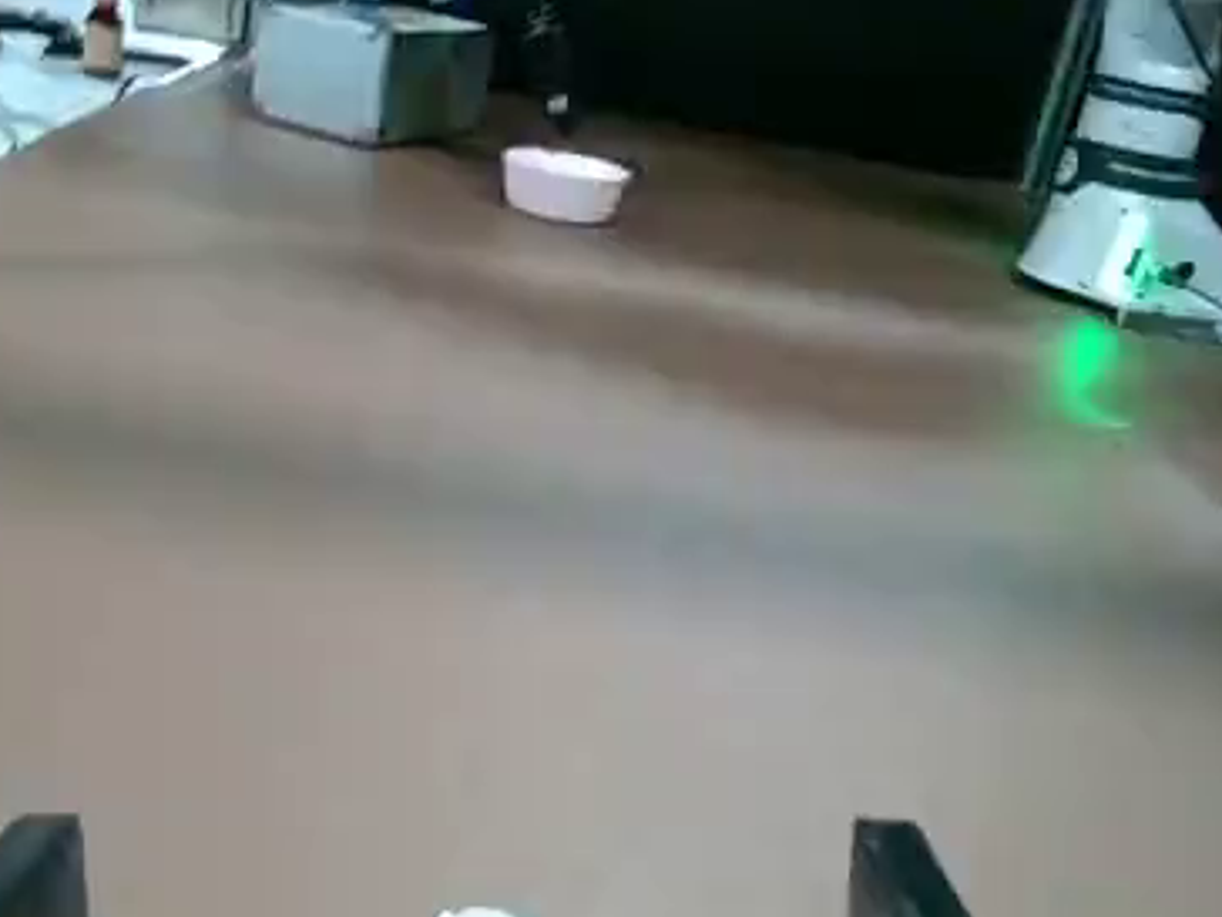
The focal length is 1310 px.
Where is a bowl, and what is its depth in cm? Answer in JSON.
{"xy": [558, 186], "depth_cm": 117.1}
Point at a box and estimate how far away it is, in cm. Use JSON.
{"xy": [364, 75], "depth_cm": 132.3}
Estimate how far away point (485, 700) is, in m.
0.465
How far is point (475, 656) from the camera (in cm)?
49.0
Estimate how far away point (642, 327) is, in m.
0.921
